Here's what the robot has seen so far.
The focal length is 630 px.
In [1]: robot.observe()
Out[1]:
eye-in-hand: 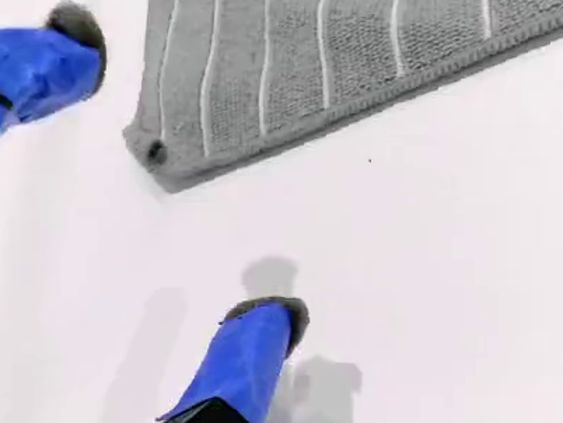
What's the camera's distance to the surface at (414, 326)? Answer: About 139 millimetres
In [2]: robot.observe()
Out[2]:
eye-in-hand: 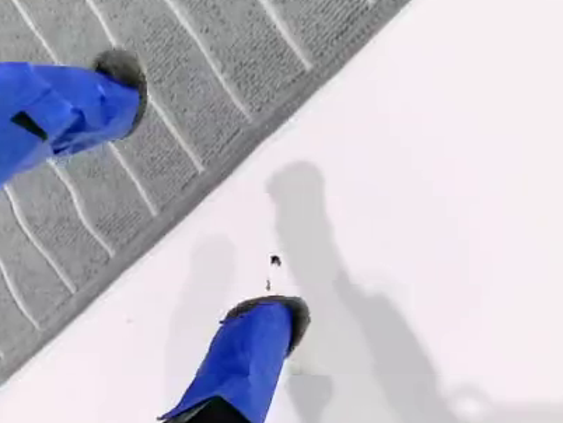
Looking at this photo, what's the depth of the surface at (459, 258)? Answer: About 170 millimetres
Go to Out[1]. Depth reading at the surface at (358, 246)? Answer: About 157 millimetres
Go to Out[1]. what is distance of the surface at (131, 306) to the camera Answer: About 209 millimetres
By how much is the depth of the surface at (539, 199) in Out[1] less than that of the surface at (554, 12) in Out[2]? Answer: 27 millimetres
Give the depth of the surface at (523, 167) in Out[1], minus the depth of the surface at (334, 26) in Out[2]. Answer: -45 millimetres
